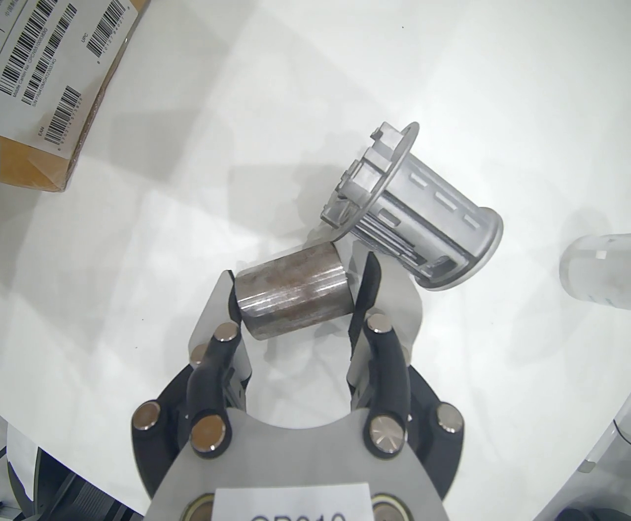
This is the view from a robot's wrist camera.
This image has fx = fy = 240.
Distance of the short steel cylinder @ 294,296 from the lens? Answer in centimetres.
10.4 centimetres

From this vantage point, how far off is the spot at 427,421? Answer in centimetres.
6.6 centimetres

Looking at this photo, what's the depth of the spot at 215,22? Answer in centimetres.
13.2 centimetres

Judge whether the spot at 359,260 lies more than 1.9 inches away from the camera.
yes

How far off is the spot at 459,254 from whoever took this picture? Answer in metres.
0.097 metres

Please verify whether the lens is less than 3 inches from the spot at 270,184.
no

